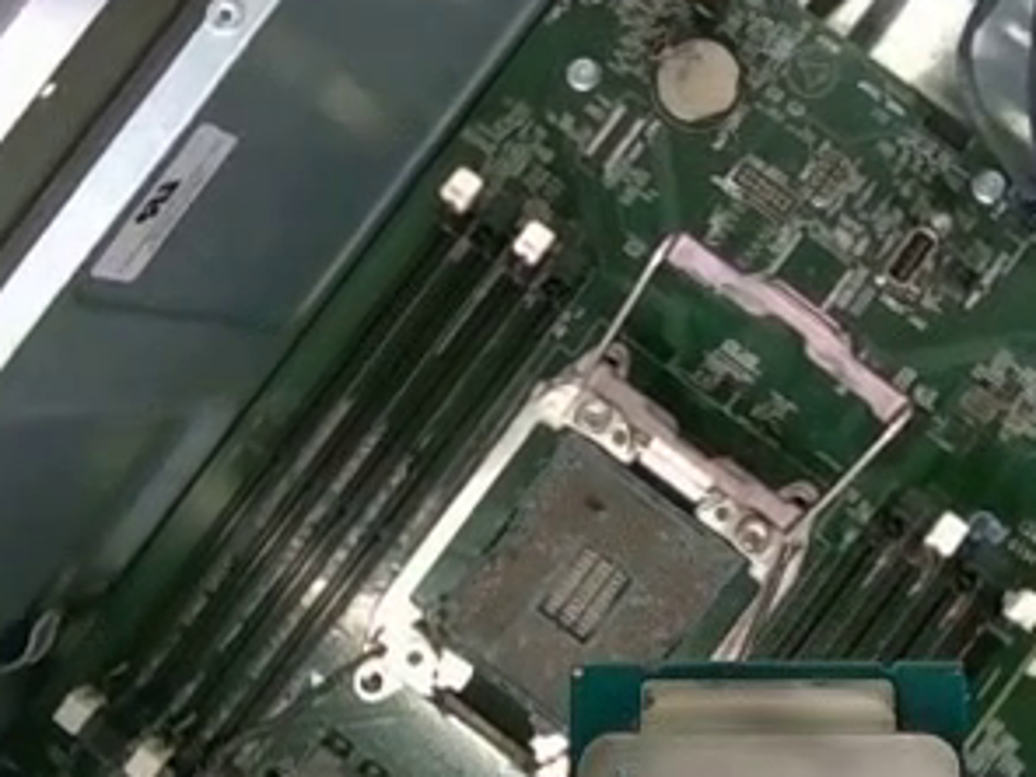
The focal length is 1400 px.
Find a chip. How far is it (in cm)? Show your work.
Location: (600, 572)
Edges: (508, 688), (659, 494)
Span in the image = sqrt((659 - 508)^2 + (688 - 494)^2) = 246 px
Actual span: about 5.7 cm
Depth = focal length * actual span / span in the image = 1400 * 5.7 / 246 = 32.4 cm
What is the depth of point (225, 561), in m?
0.329
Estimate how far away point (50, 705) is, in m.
0.327
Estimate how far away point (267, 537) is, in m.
0.326
